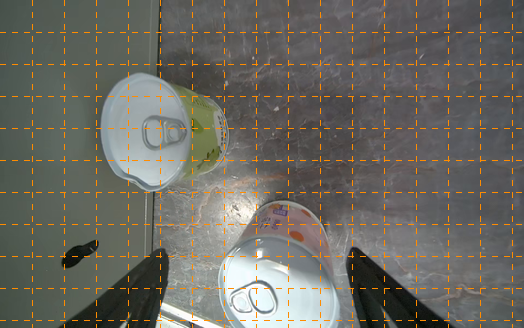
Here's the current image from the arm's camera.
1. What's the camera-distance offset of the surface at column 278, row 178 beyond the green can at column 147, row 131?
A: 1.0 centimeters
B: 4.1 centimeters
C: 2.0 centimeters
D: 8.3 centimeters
B
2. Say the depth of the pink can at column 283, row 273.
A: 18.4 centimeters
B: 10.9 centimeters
B
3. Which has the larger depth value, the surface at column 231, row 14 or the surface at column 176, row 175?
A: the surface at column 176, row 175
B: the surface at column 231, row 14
B
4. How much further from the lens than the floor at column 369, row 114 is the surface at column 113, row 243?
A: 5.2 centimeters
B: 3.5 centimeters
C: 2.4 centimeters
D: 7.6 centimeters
C
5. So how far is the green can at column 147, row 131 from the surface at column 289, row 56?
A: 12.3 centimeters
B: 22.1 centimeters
A
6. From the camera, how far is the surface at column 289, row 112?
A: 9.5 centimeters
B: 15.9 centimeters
B
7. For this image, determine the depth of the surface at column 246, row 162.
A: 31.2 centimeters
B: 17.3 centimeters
B
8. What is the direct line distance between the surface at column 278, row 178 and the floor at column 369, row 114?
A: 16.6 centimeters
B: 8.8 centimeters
B
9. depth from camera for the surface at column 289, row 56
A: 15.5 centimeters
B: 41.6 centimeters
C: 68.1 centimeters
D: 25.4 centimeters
A
